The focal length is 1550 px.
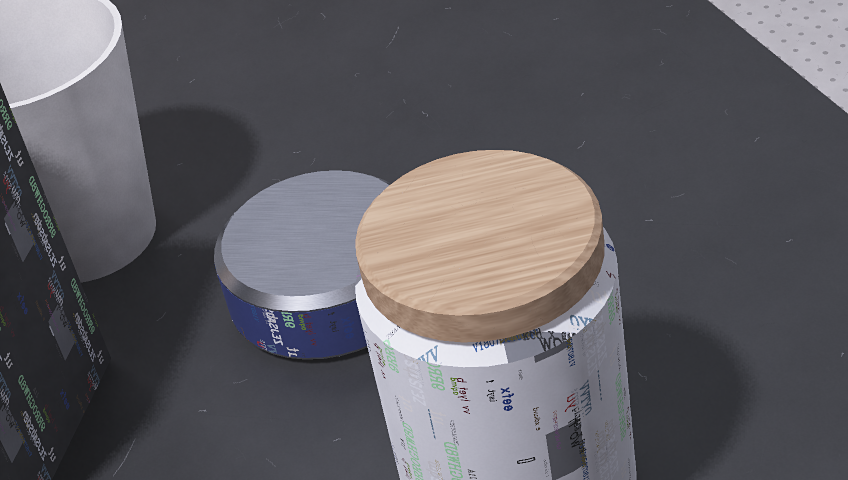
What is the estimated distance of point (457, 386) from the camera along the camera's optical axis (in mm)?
459

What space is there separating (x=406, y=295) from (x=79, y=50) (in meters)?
0.289

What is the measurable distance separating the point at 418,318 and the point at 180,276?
0.806 ft

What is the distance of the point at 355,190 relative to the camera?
642mm

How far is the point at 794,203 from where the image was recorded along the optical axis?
0.648m

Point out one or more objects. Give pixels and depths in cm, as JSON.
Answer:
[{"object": "jar", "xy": [496, 322], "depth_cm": 44.4}]

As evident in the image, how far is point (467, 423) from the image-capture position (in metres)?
0.469

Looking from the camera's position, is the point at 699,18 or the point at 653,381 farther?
the point at 699,18

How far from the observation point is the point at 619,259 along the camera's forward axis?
63.8cm

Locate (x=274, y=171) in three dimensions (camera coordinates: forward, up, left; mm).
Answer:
(718, 32, 69)

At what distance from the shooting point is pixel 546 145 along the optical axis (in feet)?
2.305

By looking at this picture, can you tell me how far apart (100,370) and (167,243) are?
0.082 meters

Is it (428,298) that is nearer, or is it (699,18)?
(428,298)

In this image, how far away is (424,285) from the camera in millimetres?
451

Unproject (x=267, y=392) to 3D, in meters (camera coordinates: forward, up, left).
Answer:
(0.611, -0.060, 0.062)

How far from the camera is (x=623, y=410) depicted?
0.502 m

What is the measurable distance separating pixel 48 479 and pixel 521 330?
23.1 cm

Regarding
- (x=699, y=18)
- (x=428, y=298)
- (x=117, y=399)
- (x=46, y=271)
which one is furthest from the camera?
(x=699, y=18)
